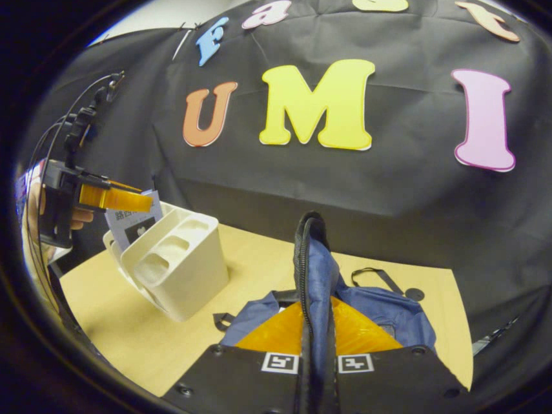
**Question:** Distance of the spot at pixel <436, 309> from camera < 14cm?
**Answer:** no

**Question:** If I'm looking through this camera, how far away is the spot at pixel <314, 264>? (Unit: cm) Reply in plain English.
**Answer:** Seen from the camera, the spot at pixel <314, 264> lies at a depth of 14.9cm.

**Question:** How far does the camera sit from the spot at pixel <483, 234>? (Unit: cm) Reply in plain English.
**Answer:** The spot at pixel <483, 234> is at a depth of 33.8cm.

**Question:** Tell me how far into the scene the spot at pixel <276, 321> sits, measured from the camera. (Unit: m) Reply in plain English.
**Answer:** The spot at pixel <276, 321> appears at a camera distance of 0.107m.

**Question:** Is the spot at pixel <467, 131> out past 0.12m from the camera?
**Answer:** yes

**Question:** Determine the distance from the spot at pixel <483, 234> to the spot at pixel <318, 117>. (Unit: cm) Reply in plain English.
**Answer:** Between the spot at pixel <483, 234> and the spot at pixel <318, 117>, the distance is 60.4cm.

